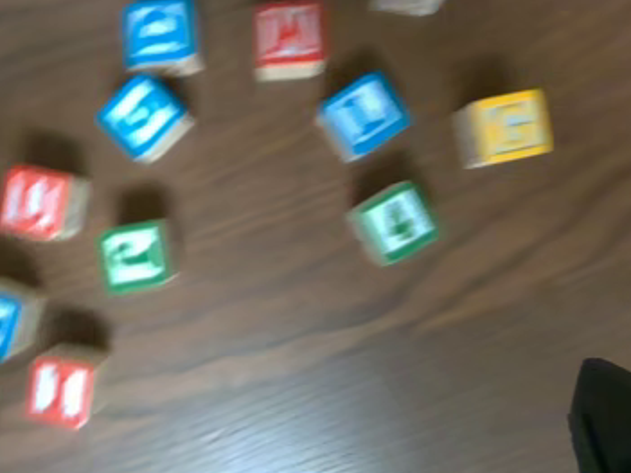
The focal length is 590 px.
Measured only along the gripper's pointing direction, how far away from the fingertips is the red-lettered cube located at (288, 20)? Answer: about 21.7 cm
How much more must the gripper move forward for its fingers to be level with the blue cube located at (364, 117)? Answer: about 19.6 cm
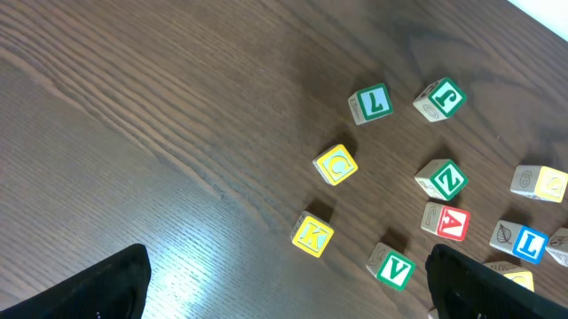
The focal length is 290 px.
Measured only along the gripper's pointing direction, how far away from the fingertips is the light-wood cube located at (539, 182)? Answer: about 17.6 cm
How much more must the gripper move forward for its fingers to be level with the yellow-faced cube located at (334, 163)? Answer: about 17.3 cm
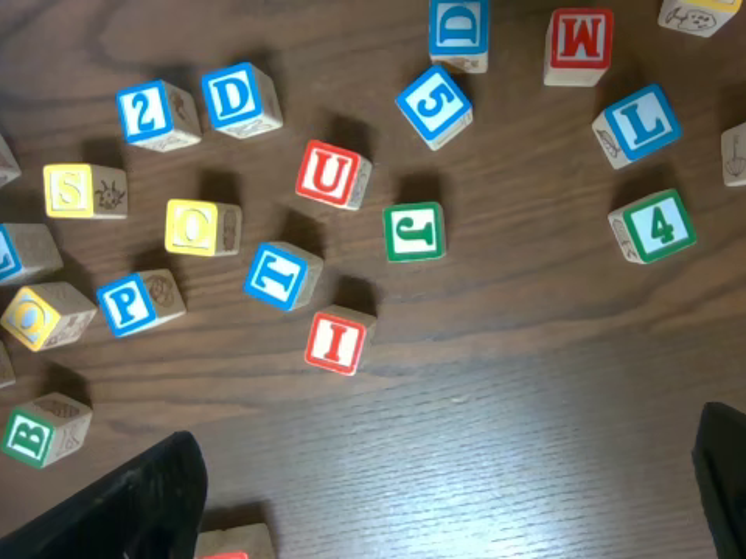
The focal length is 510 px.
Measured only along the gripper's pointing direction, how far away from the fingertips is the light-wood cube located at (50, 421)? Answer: about 16.4 cm
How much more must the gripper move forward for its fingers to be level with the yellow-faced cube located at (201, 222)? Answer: about 19.4 cm
